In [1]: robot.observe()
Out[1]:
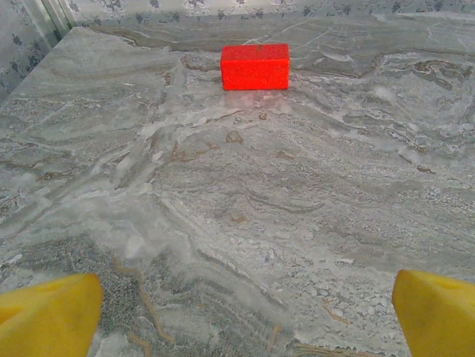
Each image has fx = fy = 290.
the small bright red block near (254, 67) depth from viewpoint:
254 mm
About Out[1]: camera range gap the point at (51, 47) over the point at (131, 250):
239 mm
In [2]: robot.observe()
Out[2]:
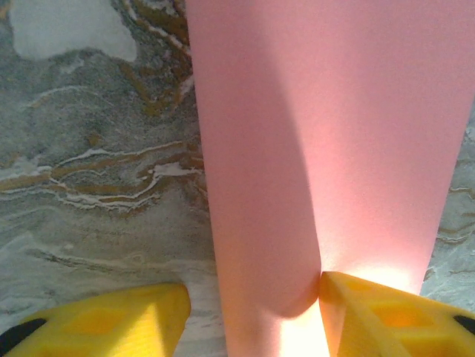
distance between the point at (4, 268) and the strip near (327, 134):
89 mm
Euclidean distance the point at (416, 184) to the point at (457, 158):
18 mm
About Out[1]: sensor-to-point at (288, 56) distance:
249 mm
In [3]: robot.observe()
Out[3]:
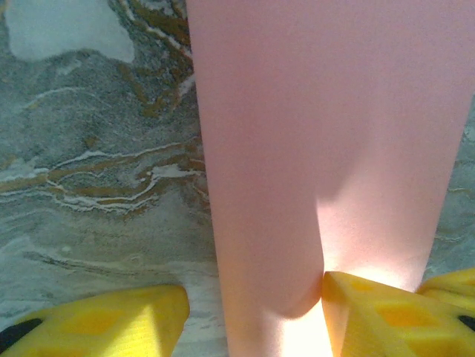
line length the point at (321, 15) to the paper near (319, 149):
32 mm
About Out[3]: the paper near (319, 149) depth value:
78 mm
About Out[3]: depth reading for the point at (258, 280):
88 mm
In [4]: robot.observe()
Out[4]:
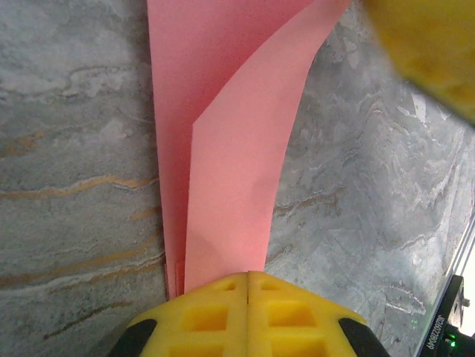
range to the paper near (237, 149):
92 mm
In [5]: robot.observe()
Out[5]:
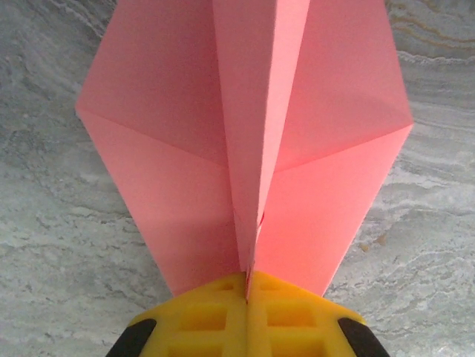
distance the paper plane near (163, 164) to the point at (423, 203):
100 mm
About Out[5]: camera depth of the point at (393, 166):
109 mm
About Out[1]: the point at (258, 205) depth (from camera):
190 mm
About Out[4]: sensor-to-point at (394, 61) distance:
81 mm
